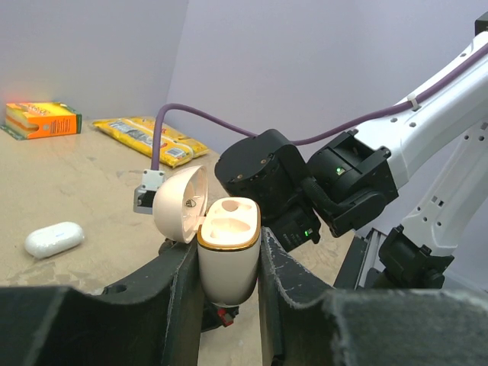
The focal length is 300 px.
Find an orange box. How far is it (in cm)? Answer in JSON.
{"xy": [29, 121], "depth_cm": 57.0}
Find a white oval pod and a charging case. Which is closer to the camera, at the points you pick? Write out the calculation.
White oval pod: pixel (46, 242), depth: about 36.1 cm
Charging case: pixel (227, 232), depth: about 10.8 cm
Depths: 10.8 < 36.1
Closer to the camera: charging case
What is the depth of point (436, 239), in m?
0.397
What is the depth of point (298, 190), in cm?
26.2
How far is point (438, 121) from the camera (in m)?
0.272
